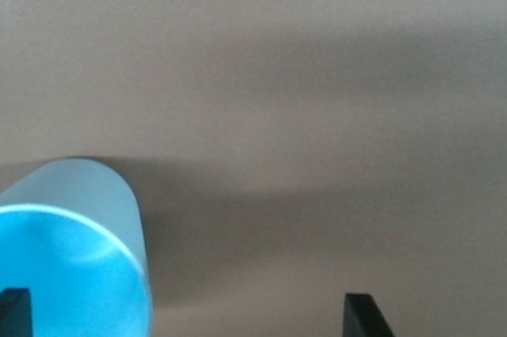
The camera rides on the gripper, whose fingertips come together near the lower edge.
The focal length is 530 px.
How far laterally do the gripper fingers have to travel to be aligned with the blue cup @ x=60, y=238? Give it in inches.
2.6 inches to the left
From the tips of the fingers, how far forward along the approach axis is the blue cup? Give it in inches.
3.4 inches
